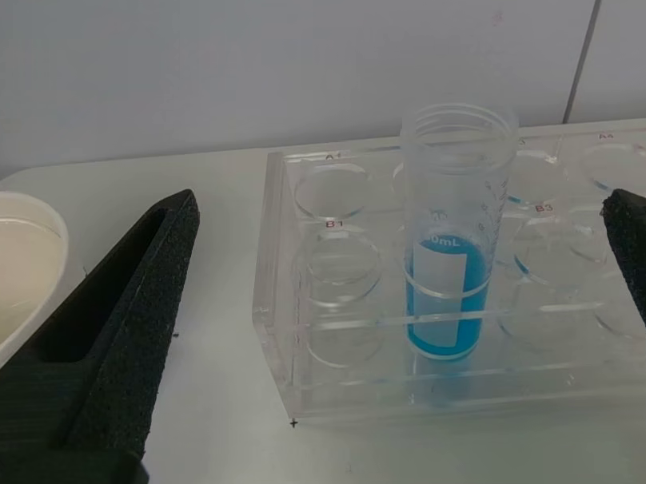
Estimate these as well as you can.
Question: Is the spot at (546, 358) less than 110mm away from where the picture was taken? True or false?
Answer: False.

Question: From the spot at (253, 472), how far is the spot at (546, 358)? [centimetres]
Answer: It's about 13.2cm.

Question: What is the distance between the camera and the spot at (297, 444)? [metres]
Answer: Roughly 0.218m.

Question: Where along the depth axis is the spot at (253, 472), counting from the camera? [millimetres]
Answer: Around 212mm.

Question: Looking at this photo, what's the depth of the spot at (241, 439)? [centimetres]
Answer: Looks like 22.2cm.

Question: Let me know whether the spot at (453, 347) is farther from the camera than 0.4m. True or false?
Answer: False.

